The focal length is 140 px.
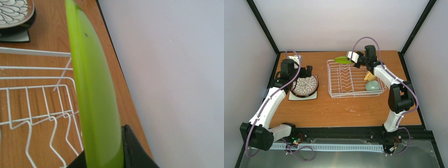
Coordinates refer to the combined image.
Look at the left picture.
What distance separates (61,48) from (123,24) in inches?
10.55

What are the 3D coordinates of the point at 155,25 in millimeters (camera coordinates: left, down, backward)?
(-133, -177, -413)

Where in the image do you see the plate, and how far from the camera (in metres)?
(93, 105), 0.055 metres

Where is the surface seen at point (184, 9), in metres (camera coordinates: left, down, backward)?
(-0.187, -0.188, -0.348)

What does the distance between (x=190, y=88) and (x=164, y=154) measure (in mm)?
200

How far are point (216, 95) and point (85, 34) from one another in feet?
1.09

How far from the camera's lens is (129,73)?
1.624 ft

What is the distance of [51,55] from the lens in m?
0.22

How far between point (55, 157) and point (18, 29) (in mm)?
271

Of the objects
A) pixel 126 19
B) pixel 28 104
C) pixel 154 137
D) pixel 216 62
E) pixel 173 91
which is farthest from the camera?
pixel 126 19

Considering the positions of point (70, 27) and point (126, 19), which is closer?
point (70, 27)

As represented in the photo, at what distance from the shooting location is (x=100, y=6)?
65.2 cm

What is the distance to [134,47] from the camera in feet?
1.57

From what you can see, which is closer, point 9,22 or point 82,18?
point 82,18

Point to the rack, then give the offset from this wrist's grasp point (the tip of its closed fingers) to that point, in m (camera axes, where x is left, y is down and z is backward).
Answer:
(21,91), offset (0.185, -0.017, -0.179)

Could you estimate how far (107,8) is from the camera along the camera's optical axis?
0.61 m

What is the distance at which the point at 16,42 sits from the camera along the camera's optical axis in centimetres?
29.4

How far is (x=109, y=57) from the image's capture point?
0.49 meters

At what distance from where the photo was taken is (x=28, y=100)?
27.3cm
